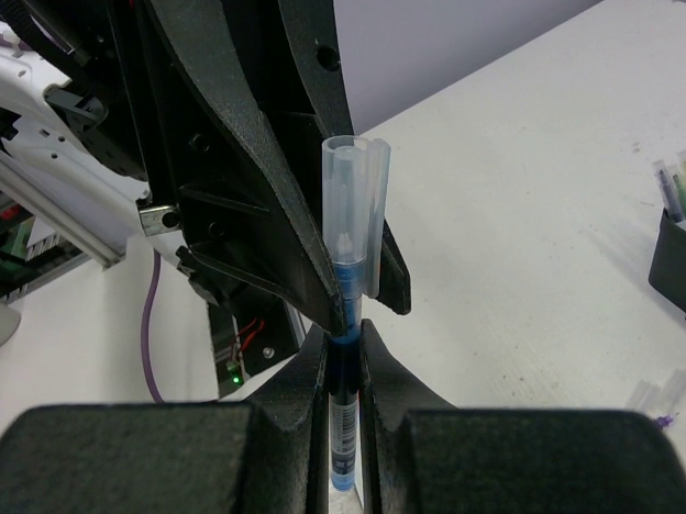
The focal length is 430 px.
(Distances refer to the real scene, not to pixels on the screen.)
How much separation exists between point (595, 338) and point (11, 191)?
2.591ft

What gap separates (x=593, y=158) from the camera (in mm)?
525

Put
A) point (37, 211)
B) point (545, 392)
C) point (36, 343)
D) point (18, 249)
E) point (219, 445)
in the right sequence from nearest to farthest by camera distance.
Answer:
point (219, 445), point (545, 392), point (37, 211), point (36, 343), point (18, 249)

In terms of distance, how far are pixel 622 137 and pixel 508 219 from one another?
0.178m

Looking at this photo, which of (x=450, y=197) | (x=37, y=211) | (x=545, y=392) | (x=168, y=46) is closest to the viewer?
(x=168, y=46)

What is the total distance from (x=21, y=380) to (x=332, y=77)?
30.91 inches

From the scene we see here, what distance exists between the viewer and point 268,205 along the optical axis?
113 mm

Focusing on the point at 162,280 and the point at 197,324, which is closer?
the point at 197,324

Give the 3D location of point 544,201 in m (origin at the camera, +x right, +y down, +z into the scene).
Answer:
(0.242, -0.067, 0.514)

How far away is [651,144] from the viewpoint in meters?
0.505

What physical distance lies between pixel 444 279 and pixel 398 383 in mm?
429

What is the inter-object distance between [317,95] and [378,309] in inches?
15.90

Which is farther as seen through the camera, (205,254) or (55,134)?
(55,134)

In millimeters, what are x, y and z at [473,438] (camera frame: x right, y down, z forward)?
(10, 14, 32)

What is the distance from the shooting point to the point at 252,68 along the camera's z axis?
13.1 cm

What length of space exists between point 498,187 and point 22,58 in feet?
1.611

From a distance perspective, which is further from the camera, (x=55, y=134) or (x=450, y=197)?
(x=450, y=197)

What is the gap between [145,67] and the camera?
129 mm

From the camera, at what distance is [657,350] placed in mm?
373

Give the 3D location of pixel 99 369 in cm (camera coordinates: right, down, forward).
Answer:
(-35.4, 16.4, 62.6)

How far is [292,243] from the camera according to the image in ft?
0.356

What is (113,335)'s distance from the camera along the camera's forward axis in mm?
660

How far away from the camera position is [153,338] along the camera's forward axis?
62.1 cm
